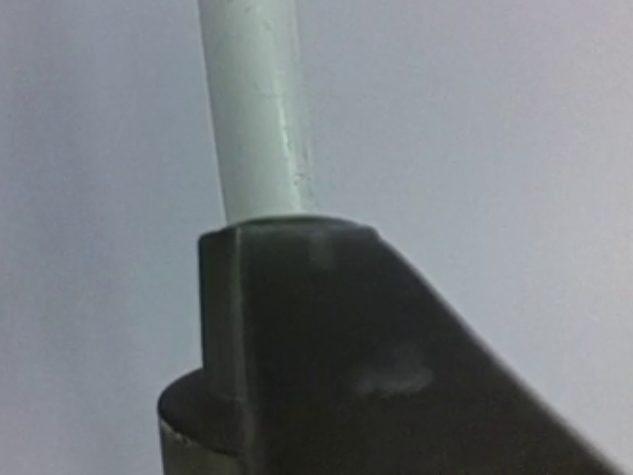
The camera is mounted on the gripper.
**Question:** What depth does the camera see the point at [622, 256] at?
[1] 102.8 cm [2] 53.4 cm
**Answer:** [2] 53.4 cm

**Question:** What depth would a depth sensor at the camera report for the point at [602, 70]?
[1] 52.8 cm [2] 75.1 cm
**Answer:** [1] 52.8 cm

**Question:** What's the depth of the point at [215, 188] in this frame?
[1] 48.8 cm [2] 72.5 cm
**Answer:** [1] 48.8 cm

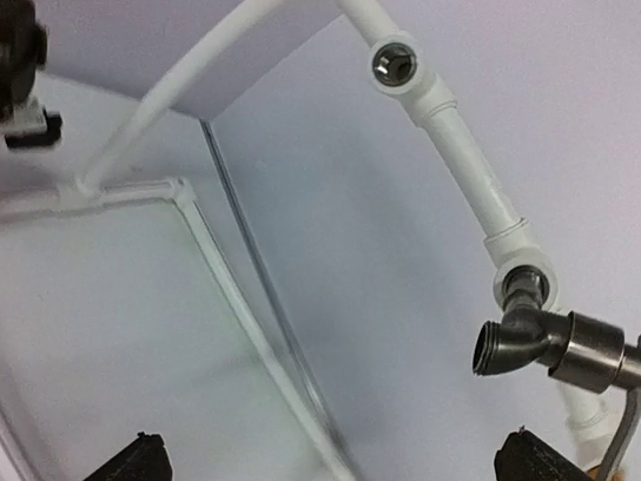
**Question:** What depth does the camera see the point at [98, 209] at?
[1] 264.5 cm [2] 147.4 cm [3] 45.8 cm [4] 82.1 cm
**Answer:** [3] 45.8 cm

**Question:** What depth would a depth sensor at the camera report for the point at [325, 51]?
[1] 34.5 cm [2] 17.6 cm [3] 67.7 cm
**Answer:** [3] 67.7 cm

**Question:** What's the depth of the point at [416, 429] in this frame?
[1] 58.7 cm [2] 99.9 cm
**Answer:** [1] 58.7 cm

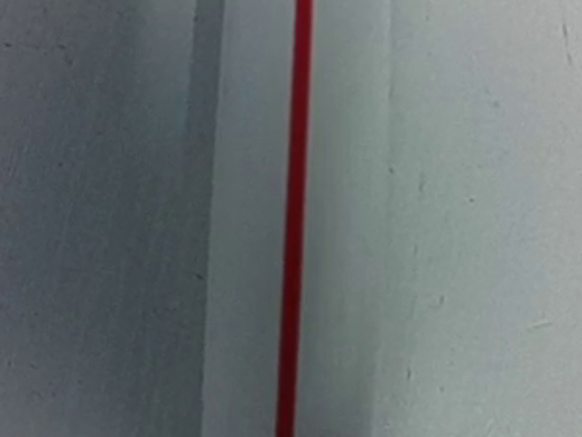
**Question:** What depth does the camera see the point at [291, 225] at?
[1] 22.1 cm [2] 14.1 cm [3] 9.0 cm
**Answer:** [3] 9.0 cm

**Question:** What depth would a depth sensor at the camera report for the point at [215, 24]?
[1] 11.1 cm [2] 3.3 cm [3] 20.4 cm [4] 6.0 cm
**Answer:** [1] 11.1 cm

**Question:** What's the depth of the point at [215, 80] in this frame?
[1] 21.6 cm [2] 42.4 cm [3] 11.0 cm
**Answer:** [3] 11.0 cm

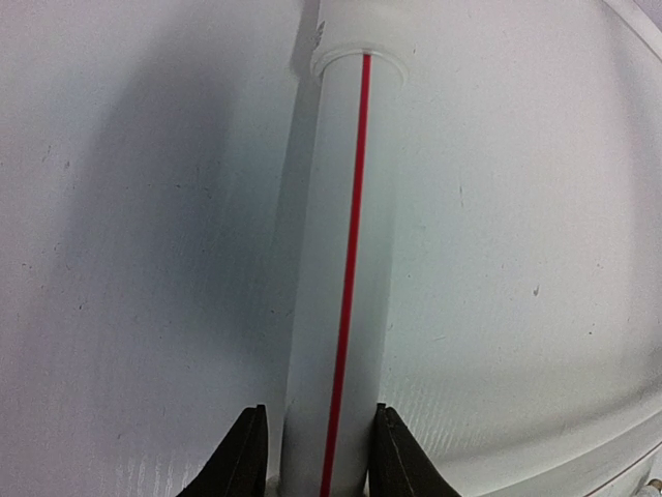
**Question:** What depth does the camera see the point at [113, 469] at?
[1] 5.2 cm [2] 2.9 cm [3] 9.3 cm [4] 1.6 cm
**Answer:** [3] 9.3 cm

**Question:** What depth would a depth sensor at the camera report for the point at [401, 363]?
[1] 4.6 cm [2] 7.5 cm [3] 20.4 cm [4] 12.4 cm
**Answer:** [4] 12.4 cm

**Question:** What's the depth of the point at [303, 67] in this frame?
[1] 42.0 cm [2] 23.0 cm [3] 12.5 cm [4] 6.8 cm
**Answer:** [3] 12.5 cm

